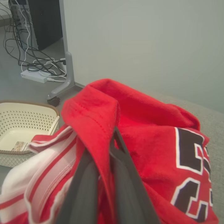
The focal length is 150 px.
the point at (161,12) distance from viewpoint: 489mm
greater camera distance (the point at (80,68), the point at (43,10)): the point at (43,10)
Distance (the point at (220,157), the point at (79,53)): 715mm
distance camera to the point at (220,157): 202mm
